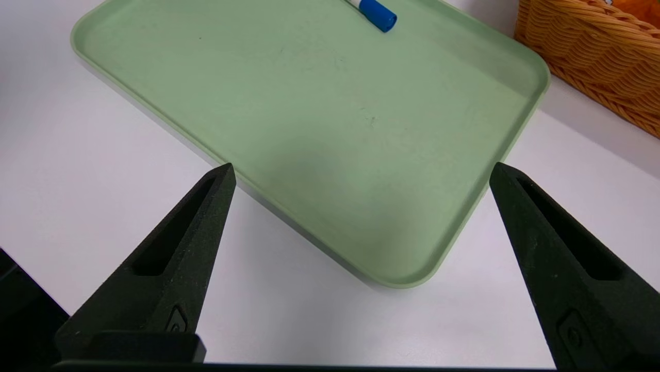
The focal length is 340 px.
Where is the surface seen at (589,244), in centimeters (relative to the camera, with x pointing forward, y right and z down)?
(7.9, 6.1, 1.3)

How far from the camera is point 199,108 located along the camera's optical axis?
0.950ft

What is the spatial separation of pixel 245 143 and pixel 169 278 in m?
0.219

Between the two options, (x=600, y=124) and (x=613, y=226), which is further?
(x=600, y=124)

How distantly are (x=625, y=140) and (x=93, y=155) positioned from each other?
461 millimetres

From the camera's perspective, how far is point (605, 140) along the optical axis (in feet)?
0.975

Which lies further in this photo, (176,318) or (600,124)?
(600,124)

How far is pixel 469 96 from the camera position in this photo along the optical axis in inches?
12.03

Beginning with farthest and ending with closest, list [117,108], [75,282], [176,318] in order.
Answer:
[117,108], [75,282], [176,318]

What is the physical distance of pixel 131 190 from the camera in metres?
0.263

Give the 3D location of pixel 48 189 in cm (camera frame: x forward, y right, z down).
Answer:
(26.0, -22.3, 0.1)

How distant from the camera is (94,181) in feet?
0.867

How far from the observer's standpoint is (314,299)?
23.7cm

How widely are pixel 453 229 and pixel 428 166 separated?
0.183 feet

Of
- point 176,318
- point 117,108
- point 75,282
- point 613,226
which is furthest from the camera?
point 117,108

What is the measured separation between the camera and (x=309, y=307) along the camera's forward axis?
23.5 cm

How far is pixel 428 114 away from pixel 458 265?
0.432 feet

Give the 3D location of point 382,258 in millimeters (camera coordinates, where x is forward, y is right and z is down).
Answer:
(248, 37, 52)

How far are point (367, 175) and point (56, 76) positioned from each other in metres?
0.293

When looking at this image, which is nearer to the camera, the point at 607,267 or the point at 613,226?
the point at 607,267

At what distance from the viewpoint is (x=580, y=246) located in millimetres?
80

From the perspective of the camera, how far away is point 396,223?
25.9 cm

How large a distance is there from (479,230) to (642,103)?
184 mm
